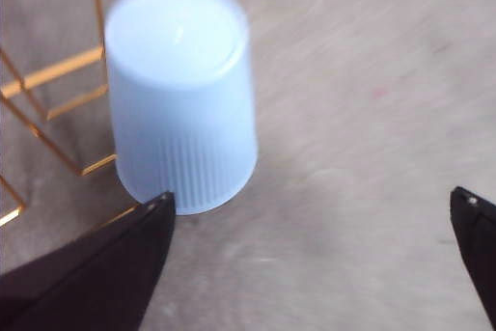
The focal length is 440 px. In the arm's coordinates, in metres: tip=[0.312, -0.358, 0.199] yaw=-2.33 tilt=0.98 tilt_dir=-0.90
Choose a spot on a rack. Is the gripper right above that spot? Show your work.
Rack: at (75, 64)
Going straight down, the gripper lands at: (258, 316)
Offset right in the image ≈ -0.150 m
Offset up in the image ≈ 0.169 m
Image right, in the arm's axes = (cos(yaw), sin(yaw)) = (cos(-2.33), sin(-2.33)) = (-0.688, -0.725)
Image up, in the arm's axes = (-sin(yaw), cos(yaw)) = (0.725, -0.688)
Move = offset right · image right + offset up · image up = -0.150 · (-0.688, -0.725) + 0.169 · (0.725, -0.688) = (0.226, -0.008) m
Target = tip + move = (0.312, -0.358) + (0.226, -0.008) = (0.538, -0.366) m
Length of the move = √(0.226² + (-0.008)²) = 0.226 m
Lined up (within 0.02 m)? 0.226 ≥ 0.02, so no
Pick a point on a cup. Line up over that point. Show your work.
Cup: at (182, 90)
Going straight down, the gripper lands at: (258, 316)
Offset right in the image ≈ -0.048 m
Offset up in the image ≈ 0.055 m
Image right, in the arm's axes = (cos(yaw), sin(yaw)) = (cos(-2.33), sin(-2.33)) = (-0.688, -0.725)
Image up, in the arm's axes = (-sin(yaw), cos(yaw)) = (0.725, -0.688)
Move = offset right · image right + offset up · image up = -0.048 · (-0.688, -0.725) + 0.055 · (0.725, -0.688) = (0.073, -0.003) m
Target = tip + move = (0.312, -0.358) + (0.073, -0.003) = (0.385, -0.361) m
Length of the move = √(0.073² + (-0.003)²) = 0.073 m
Lined up to begin with (within 0.02 m)? 0.073 ≥ 0.02, so no
